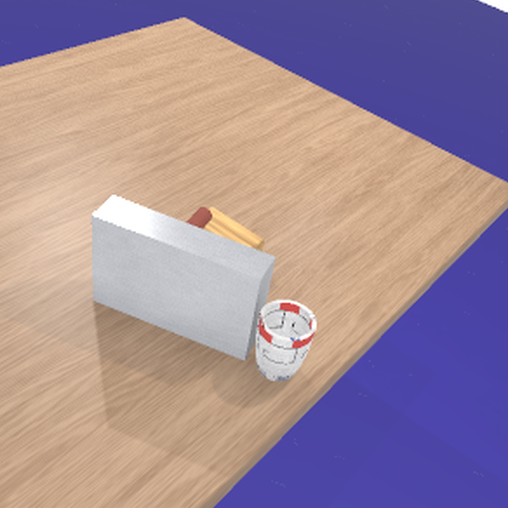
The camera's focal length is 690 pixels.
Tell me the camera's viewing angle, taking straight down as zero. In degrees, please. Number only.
51
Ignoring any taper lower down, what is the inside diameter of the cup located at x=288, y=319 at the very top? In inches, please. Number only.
2
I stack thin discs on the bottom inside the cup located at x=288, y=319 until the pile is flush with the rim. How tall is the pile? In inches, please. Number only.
3
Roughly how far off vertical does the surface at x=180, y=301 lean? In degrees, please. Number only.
0
